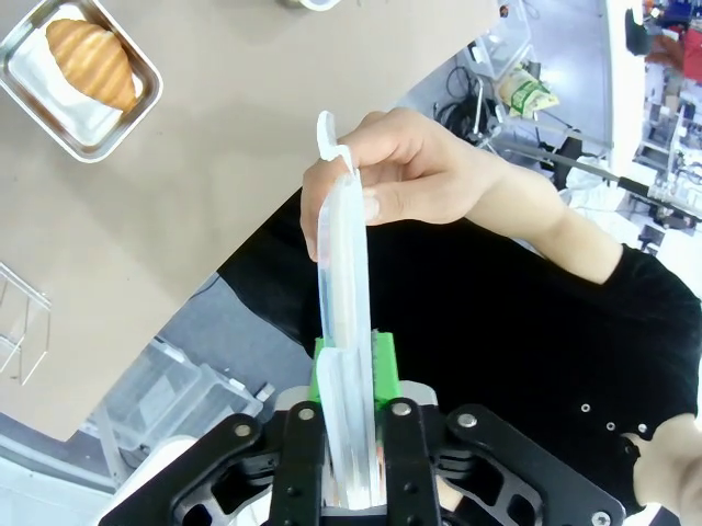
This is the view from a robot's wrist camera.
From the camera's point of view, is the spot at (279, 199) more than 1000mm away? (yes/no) No.
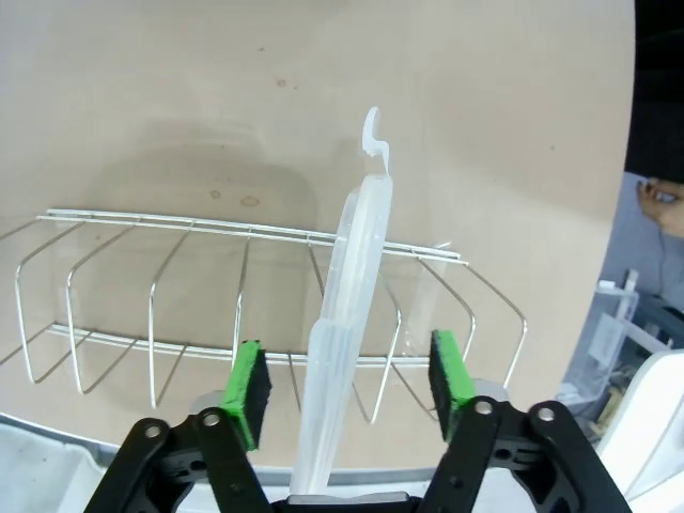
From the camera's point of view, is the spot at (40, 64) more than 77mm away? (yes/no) Yes.
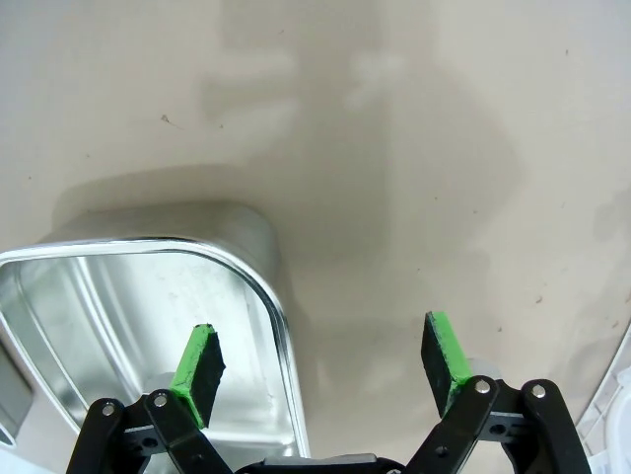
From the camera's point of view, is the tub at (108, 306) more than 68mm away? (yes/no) Yes.
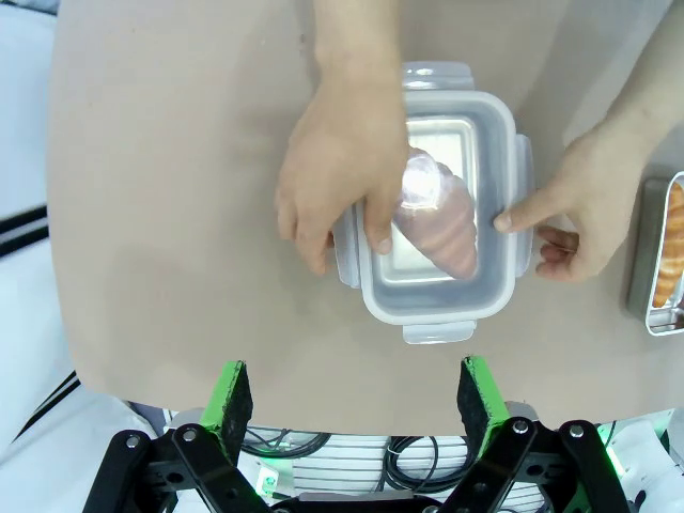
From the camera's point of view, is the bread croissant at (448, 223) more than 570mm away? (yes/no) No.
